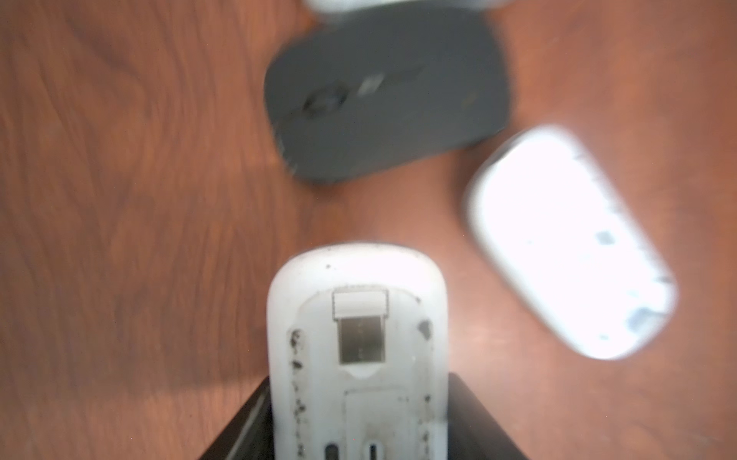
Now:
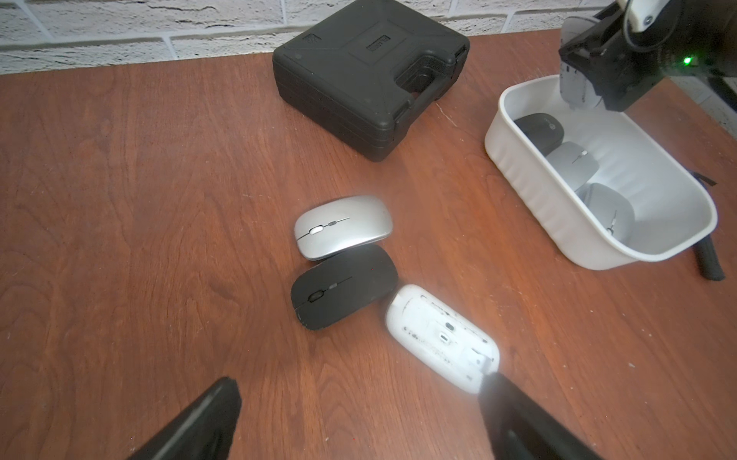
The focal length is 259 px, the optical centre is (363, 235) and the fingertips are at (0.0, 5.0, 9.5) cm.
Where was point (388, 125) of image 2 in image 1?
out of view
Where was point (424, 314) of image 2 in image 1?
[558, 201]
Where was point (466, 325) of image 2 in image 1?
[643, 243]
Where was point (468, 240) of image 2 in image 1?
[678, 59]
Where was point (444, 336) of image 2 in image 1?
[583, 253]
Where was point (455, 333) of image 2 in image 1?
[610, 253]
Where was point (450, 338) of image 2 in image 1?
[593, 259]
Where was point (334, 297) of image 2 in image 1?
[366, 116]
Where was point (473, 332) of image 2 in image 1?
[651, 257]
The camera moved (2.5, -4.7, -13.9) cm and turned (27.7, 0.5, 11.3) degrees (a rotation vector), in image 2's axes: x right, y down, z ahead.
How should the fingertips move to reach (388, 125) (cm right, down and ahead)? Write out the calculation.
Match in image 1: out of view, so can't triangulate
Depth by eye: about 30.1 cm
Right of the camera: about 2.9 cm
Down from the camera: about -12.0 cm
From the fingertips = (right, down, depth) - fingertips = (2.9, -12.0, 30.1) - (0.0, 5.0, 9.5) = (2.9, -17.0, 20.6) cm
Between the fingers? no
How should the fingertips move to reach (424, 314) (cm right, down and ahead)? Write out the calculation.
Match in image 1: (558, 201)
Lens distortion: small
Without the rotation = (558, 201) rotated by (-27.7, -0.5, -11.3) degrees = (560, 290)
Parallax in x = 560 - 424 = 136 px
Pixels from centre = 560 - 363 = 197 px
Depth = (focal length * move right - pixels from centre * move ahead) / parallax = (259 * 2.5 - 197 * (-13.9)) / 136 = (647.5 - (-2738.3)) / 136 = 3385.8 / 136 = 24.9 cm
Right of the camera: about 5.9 cm
Down from the camera: about 7.1 cm
From the fingertips = (right, down, depth) - fingertips = (5.9, 7.1, 24.9) - (0.0, 5.0, 9.5) = (5.9, 2.1, 15.4) cm
Between the fingers? no
